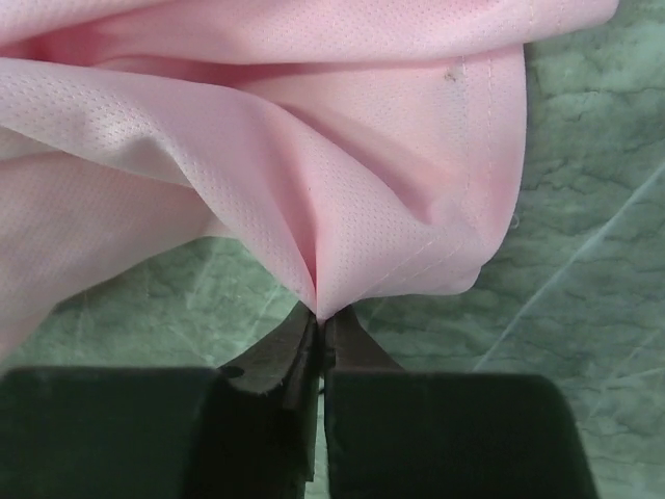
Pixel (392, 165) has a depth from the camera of 125mm.
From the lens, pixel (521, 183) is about 123mm away.
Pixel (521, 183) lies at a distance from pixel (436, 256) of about 35mm.
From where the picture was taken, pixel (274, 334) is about 98mm away.
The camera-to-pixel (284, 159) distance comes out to 115mm.
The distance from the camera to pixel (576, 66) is 110mm.
